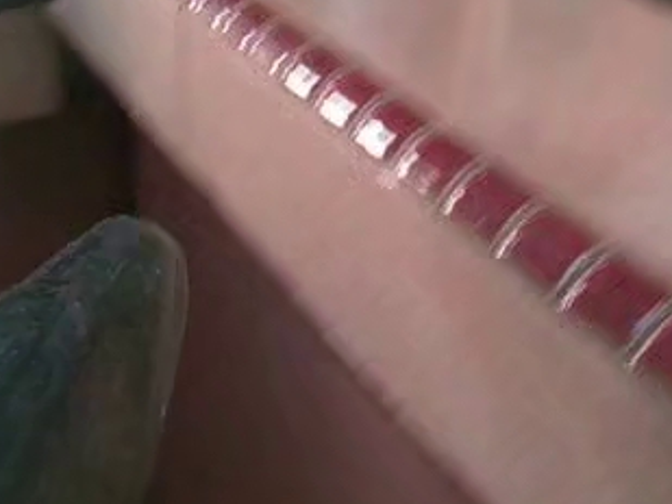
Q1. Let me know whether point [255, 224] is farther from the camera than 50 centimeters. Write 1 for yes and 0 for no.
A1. 0

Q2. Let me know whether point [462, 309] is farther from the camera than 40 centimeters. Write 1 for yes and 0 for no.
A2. 0

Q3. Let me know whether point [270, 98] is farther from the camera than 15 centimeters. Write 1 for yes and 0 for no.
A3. 1

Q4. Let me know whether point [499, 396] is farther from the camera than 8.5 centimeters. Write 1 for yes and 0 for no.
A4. 1

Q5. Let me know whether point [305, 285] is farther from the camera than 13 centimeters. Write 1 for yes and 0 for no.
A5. 1

